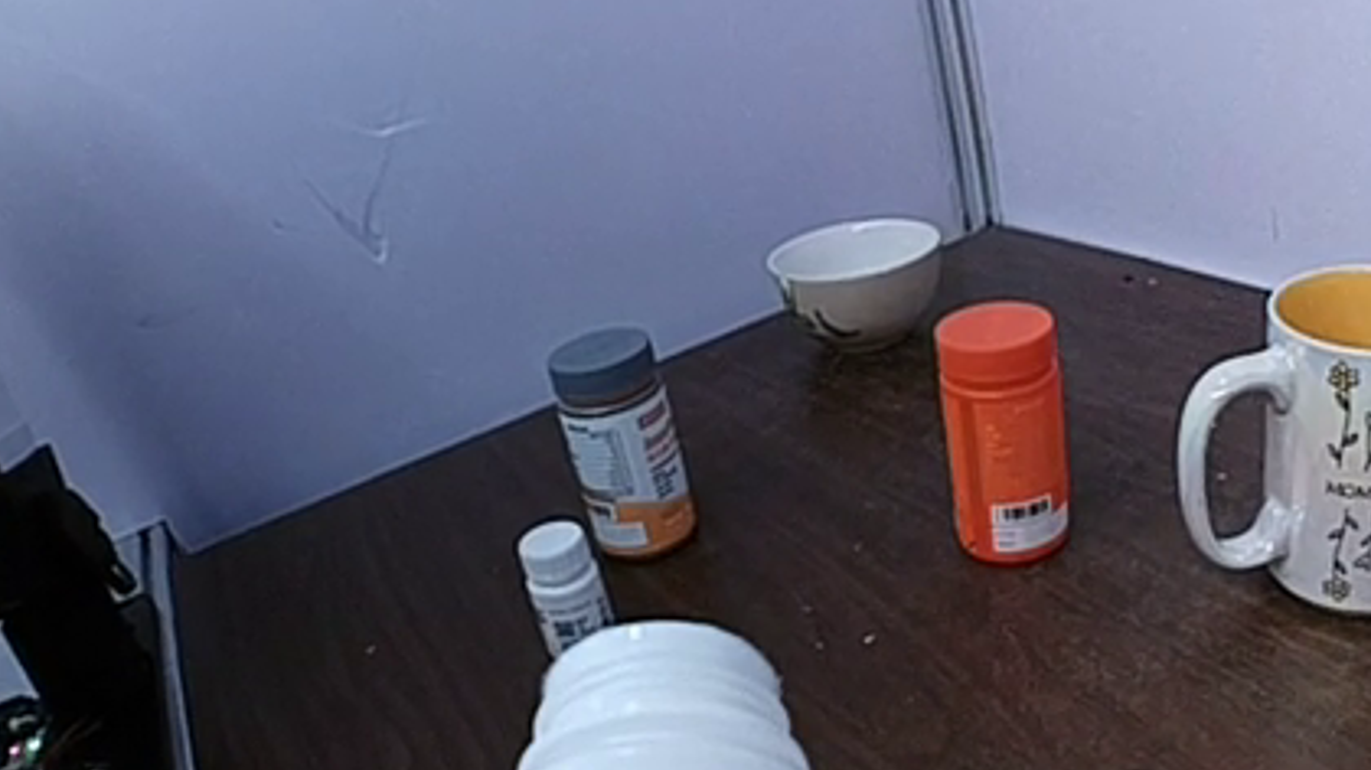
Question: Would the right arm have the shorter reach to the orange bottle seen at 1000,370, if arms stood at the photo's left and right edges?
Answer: yes

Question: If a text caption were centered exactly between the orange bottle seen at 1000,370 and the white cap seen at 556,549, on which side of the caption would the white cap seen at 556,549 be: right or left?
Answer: left

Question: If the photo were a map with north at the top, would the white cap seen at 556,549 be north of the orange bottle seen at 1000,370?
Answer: no

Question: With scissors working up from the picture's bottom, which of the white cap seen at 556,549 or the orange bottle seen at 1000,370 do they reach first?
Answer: the white cap

